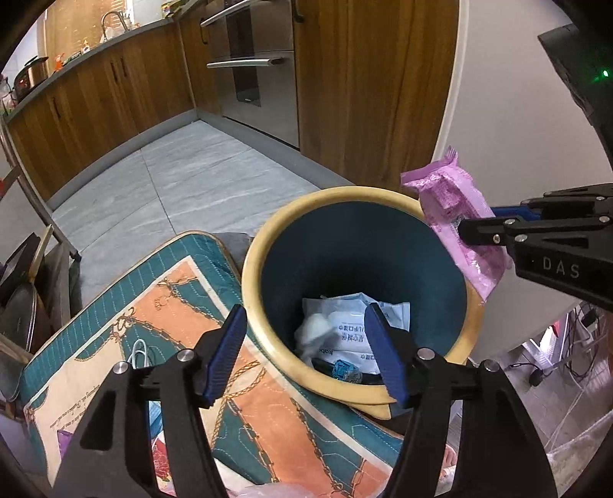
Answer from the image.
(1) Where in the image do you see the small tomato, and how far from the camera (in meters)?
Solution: I don't see the small tomato anywhere in the frame.
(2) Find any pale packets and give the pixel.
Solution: (353, 330)
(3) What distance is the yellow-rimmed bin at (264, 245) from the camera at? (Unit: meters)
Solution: Maybe 0.248m.
